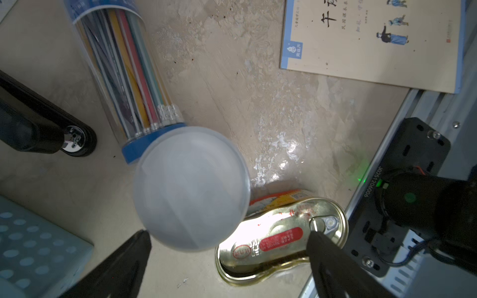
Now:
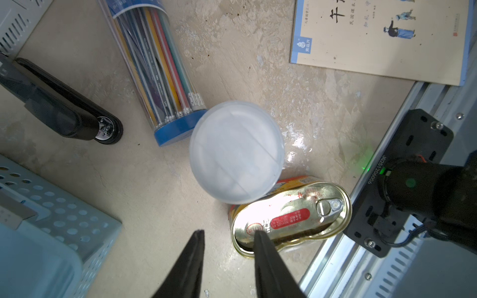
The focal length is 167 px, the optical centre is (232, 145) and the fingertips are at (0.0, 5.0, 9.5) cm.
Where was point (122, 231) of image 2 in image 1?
[93, 256]
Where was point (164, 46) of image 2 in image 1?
[131, 54]
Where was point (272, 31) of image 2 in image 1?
[261, 35]
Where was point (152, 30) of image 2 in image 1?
[119, 36]
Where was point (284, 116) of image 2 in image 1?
[274, 125]
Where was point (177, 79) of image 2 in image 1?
[145, 91]
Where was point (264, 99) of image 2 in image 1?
[253, 106]
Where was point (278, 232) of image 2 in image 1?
[268, 254]
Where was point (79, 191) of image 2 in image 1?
[44, 210]
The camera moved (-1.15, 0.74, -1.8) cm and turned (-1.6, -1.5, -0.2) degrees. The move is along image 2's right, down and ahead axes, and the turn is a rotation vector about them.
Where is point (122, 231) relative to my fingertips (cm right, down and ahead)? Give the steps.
In image 1: (93, 256)
Lens distortion: small
Corrected for the turn = (93, 256) rotated by (1.6, 1.5, 0.2) degrees = (102, 247)
Parallax in x = 102 - 122 = -20 px
Pixels from centre = 102 - 232 = -130 px
Depth = (focal length · move right - pixels from centre · move ahead) / parallax = (167 · (-1.15) - (-130) · (-1.8)) / (-20) = (-192.05 - 234) / (-20) = -426.05 / (-20) = 21.3 cm
Right of the camera ≈ -14.1 cm
Down from the camera ≈ 10.4 cm
Offset = (right, down, depth) - fingertips = (-14.1, 10.4, 21.3) - (0.0, 5.0, 9.5) = (-14.1, 5.4, 11.8) cm
Between the fingers? no
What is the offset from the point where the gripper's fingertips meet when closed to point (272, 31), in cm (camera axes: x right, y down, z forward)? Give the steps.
In image 1: (261, 35)
Lens distortion: small
Corrected for the turn = (261, 35) rotated by (1.6, 1.5, 0.2) degrees = (267, 28)
Parallax in x = 267 - 272 = -5 px, too small to triangulate
Depth by eye ≈ 22.4 cm
Right of the camera ≈ 5.4 cm
Down from the camera ≈ -14.3 cm
Offset = (right, down, depth) - fingertips = (5.4, -14.3, 22.4) - (0.0, 5.0, 9.5) = (5.4, -19.3, 12.9) cm
Between the fingers? no
